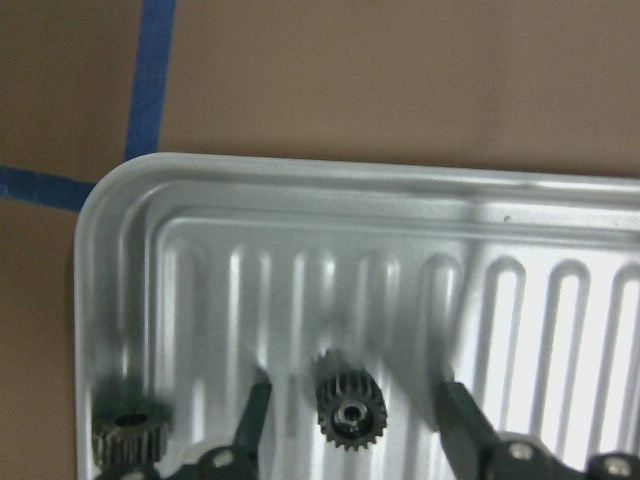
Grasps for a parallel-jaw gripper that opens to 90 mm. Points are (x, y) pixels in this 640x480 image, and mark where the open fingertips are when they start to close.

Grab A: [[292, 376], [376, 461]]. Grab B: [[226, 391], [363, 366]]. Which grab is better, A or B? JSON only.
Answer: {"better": "A", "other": "slips"}

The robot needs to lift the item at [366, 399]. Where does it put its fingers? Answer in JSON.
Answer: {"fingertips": [[281, 412], [420, 398]]}

